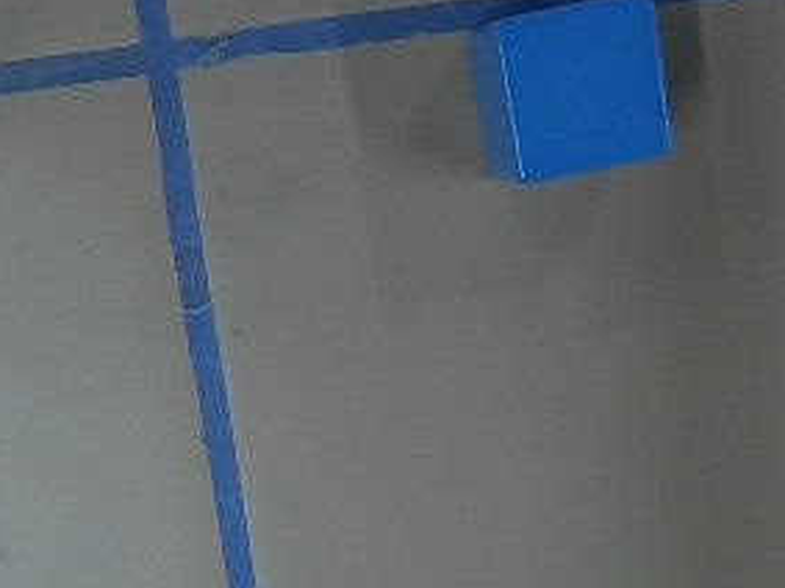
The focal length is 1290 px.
distance camera to the blue block near x=570, y=76: 39 cm.
object width the blue block near x=570, y=76: 6 cm.
